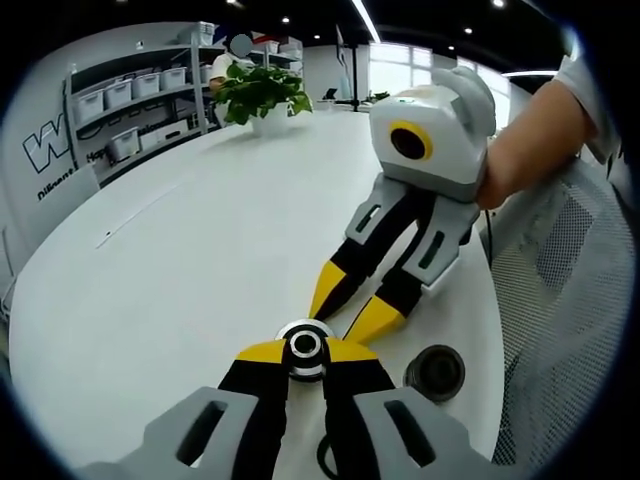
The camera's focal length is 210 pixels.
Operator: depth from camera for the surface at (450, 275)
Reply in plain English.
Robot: In this image, the depth of the surface at (450, 275) is roughly 18.4 centimetres.
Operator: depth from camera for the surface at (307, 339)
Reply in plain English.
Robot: In this image, the depth of the surface at (307, 339) is roughly 12.5 centimetres.
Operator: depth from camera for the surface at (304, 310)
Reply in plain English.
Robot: In this image, the depth of the surface at (304, 310) is roughly 16.3 centimetres.
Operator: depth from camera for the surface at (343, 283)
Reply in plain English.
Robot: In this image, the depth of the surface at (343, 283) is roughly 14.5 centimetres.
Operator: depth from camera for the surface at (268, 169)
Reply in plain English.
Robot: In this image, the depth of the surface at (268, 169) is roughly 40.7 centimetres.
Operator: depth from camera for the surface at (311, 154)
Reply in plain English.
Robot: In this image, the depth of the surface at (311, 154) is roughly 47.8 centimetres.
